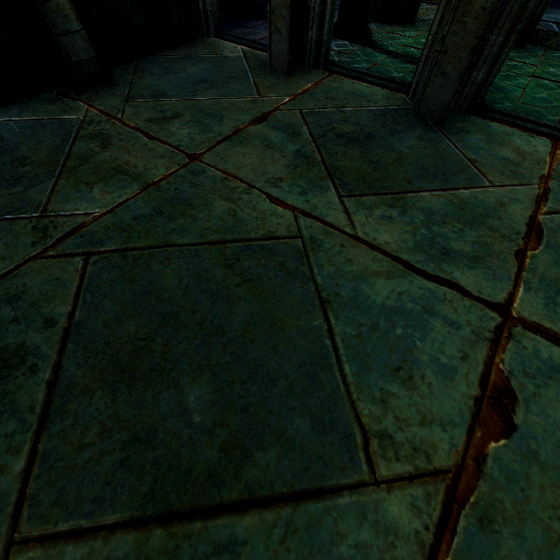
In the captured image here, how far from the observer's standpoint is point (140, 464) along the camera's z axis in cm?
196

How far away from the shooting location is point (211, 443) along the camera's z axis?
204 centimetres

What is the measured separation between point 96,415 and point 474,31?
6.29 metres

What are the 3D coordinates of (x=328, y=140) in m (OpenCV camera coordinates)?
(0.77, -2.22, 4.45)

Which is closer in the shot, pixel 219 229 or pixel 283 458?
pixel 283 458

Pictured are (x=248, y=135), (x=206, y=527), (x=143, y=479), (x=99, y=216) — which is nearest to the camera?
(x=206, y=527)

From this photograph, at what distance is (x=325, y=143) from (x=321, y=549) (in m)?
4.68

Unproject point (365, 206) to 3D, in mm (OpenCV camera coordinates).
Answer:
(1085, -930, 3562)

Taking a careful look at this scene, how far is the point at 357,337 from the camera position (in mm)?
2545

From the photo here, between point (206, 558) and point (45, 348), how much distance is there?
2.05m

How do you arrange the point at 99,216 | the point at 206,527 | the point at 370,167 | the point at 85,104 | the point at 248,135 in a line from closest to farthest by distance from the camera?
the point at 206,527 → the point at 99,216 → the point at 370,167 → the point at 248,135 → the point at 85,104

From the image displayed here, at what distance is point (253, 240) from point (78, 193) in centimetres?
239

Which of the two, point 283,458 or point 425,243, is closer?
point 283,458

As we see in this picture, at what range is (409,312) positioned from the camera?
270 centimetres

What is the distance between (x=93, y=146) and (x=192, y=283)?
3103 millimetres

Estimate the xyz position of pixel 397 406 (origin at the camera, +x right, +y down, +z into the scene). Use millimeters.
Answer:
(933, 1002, 2219)

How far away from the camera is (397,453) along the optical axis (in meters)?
2.04

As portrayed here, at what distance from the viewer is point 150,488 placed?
6.19 feet

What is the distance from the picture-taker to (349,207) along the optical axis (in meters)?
3.54

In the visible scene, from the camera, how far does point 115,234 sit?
3.20 m

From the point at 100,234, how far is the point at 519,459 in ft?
14.3

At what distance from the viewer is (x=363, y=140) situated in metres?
4.47

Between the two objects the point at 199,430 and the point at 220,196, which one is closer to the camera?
the point at 199,430
